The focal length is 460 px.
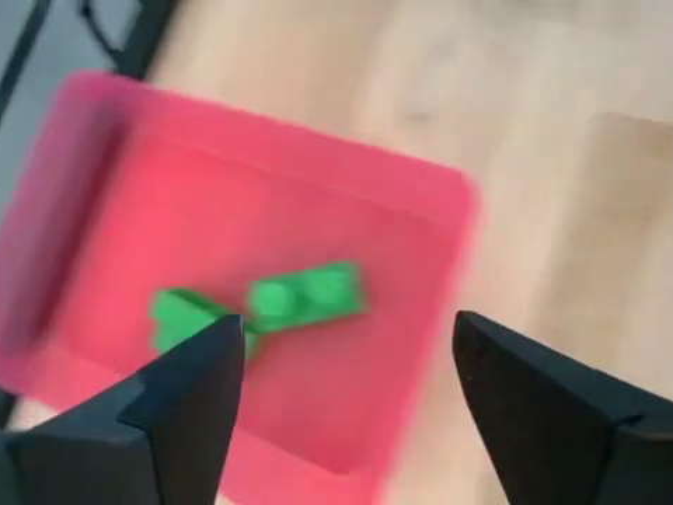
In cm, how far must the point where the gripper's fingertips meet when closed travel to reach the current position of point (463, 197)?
15.1

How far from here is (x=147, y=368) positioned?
0.243 feet

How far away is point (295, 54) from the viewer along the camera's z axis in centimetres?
31.3

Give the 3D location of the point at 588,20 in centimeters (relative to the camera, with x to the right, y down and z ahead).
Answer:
(15.4, -14.2, 28.7)

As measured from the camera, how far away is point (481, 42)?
295 mm

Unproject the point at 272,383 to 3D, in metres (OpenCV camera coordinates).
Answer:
(-0.040, 0.082, 0.282)

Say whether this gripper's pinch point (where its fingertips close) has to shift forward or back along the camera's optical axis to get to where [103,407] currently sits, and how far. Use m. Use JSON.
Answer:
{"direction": "back", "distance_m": 0.048}

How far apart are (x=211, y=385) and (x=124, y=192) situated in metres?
0.278

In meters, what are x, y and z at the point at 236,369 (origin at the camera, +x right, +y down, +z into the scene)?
(-0.021, 0.025, 0.095)

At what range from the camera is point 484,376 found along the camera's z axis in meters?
0.091

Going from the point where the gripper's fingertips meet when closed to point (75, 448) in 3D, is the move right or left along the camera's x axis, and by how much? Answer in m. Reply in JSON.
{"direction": "left", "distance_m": 0.029}

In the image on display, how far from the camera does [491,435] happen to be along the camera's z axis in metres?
0.090

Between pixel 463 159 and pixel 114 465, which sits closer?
pixel 114 465

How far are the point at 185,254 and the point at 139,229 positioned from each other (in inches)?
1.60

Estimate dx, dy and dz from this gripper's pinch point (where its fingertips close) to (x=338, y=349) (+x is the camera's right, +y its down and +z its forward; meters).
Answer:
(-0.002, 0.040, 0.171)

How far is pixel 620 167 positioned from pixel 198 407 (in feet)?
0.928

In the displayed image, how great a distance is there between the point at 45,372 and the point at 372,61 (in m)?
0.305

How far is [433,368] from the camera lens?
0.270m

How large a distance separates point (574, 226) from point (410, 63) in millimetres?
143

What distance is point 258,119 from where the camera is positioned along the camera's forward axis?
25.1 cm

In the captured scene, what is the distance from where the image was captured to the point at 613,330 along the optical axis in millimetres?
260

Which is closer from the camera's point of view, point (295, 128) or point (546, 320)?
point (295, 128)

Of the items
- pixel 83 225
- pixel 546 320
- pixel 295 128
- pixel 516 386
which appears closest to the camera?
pixel 516 386

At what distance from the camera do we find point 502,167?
0.925 feet

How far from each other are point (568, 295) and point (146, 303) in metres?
0.264

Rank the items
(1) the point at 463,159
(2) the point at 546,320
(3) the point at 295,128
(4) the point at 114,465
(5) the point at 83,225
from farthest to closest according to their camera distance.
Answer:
(5) the point at 83,225, (1) the point at 463,159, (2) the point at 546,320, (3) the point at 295,128, (4) the point at 114,465

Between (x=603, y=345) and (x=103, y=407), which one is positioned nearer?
(x=103, y=407)
